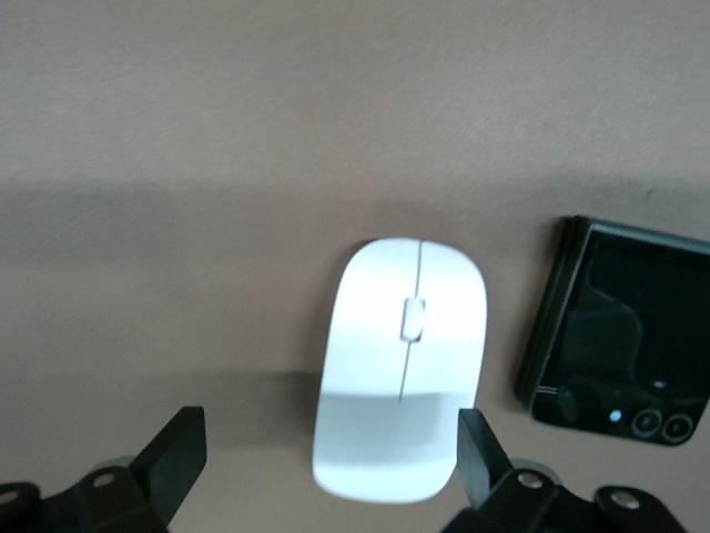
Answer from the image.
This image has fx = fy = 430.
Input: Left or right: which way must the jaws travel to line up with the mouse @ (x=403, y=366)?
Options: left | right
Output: right
